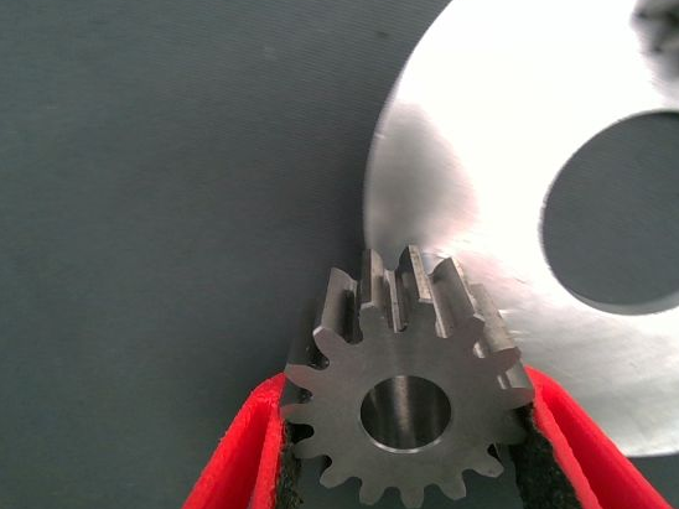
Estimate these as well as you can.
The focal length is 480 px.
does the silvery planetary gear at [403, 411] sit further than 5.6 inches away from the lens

no

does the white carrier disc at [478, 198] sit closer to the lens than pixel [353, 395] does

no

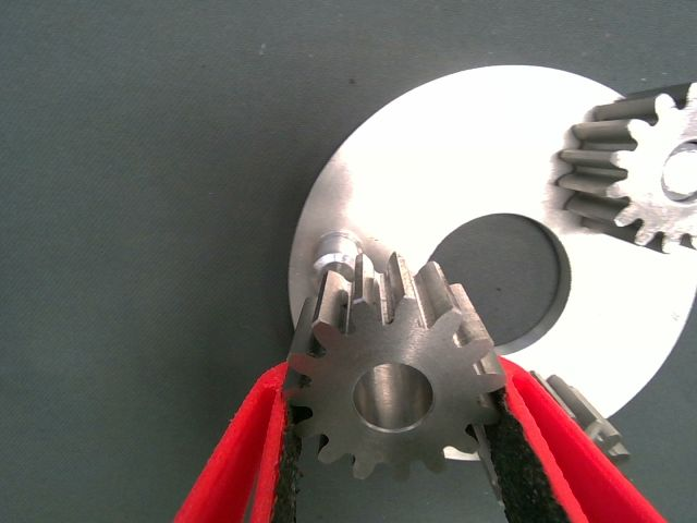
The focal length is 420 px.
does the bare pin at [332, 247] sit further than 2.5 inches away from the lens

yes

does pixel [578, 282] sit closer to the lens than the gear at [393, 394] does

no

